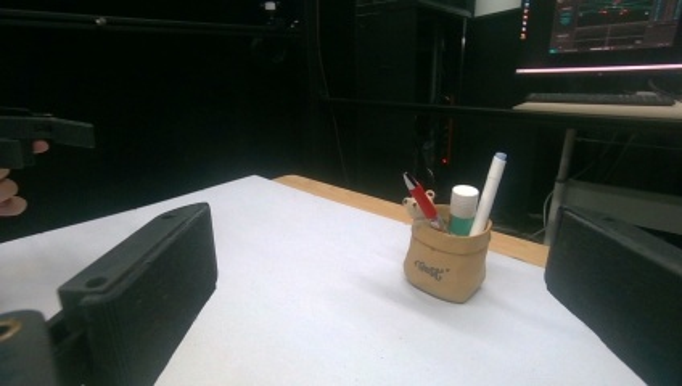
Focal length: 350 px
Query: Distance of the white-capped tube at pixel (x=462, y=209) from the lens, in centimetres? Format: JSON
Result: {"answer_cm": 34.5}
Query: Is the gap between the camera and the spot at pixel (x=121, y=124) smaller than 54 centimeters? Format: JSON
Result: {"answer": false}
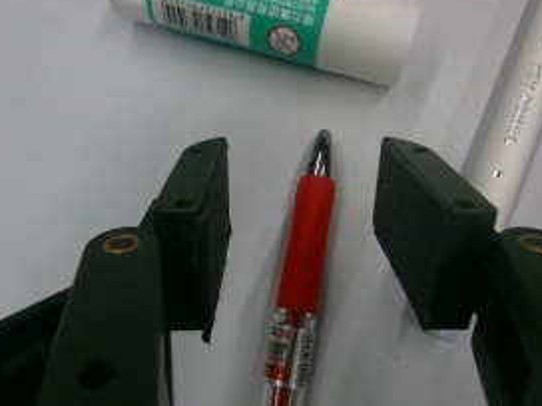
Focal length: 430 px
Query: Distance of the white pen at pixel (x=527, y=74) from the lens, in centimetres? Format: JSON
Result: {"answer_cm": 12.8}
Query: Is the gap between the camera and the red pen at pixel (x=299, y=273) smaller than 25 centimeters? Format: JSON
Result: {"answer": true}
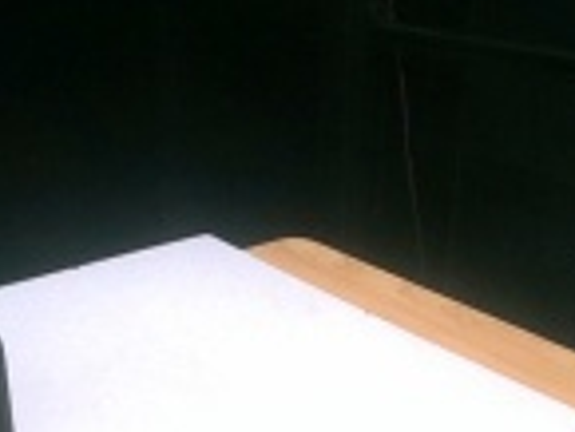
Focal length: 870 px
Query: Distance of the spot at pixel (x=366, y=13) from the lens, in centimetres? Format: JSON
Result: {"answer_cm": 149.3}
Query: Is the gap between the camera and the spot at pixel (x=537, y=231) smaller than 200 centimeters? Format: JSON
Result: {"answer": true}
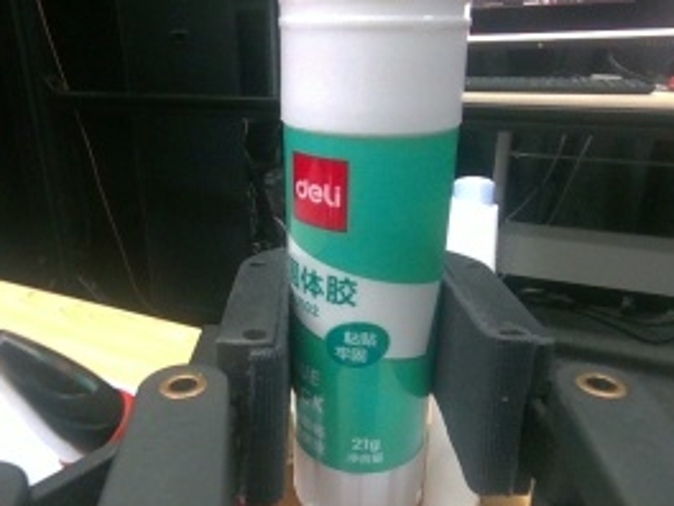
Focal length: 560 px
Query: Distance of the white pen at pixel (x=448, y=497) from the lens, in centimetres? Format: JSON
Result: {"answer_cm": 10.0}
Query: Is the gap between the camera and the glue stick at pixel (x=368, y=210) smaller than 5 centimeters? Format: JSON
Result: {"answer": false}
